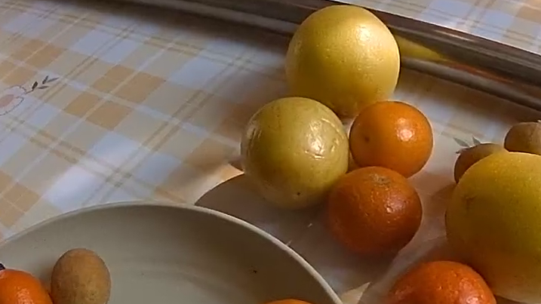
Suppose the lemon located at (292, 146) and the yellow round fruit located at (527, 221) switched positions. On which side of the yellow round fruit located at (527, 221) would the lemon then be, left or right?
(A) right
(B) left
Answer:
(A)
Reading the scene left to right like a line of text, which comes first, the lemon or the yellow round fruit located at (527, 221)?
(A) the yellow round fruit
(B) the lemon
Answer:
(B)
